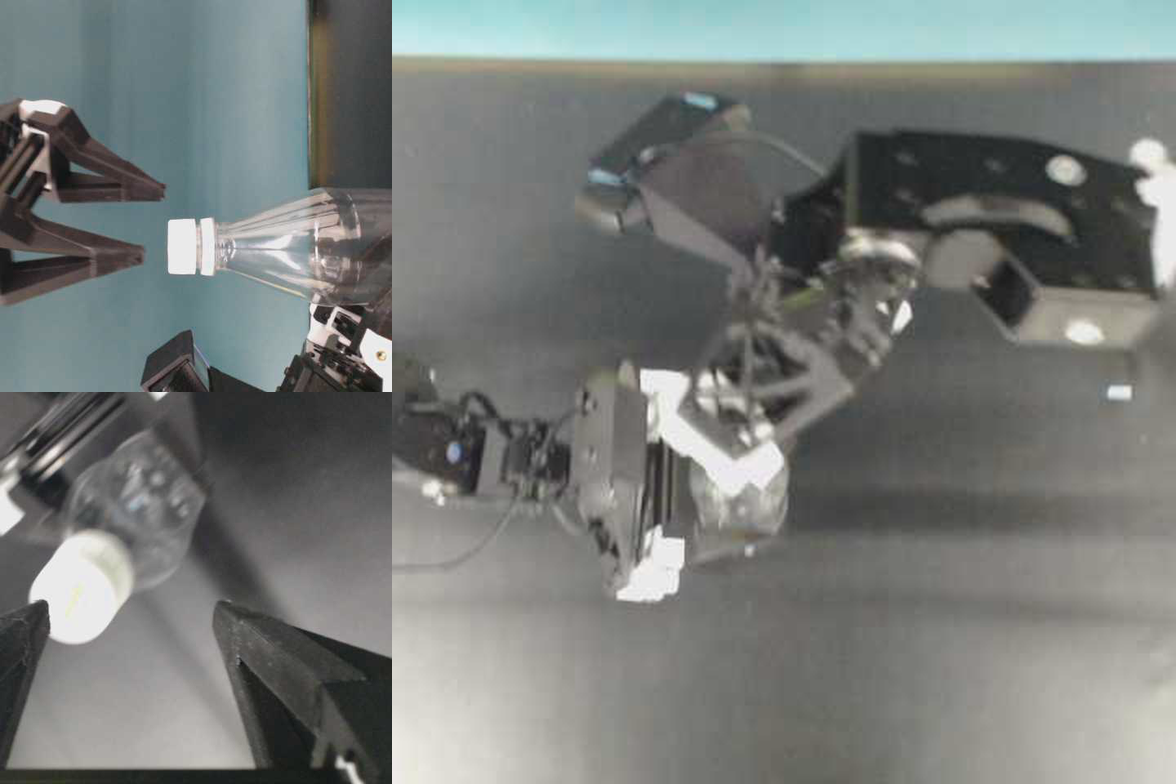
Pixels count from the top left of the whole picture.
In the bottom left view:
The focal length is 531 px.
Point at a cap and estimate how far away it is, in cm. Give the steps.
Location: (82, 584)
Endpoints: (49, 562), (116, 612)
Size in pixels = √((116 − 49)² + (612 − 562)²) = 84 px
Actual size ≈ 3.3 cm
Depth = focal length × actual size / size in pixels = 531 × 3.3 / 84 = 20.9 cm
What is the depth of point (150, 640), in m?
0.433
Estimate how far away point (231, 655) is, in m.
0.152
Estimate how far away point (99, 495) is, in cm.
25.1
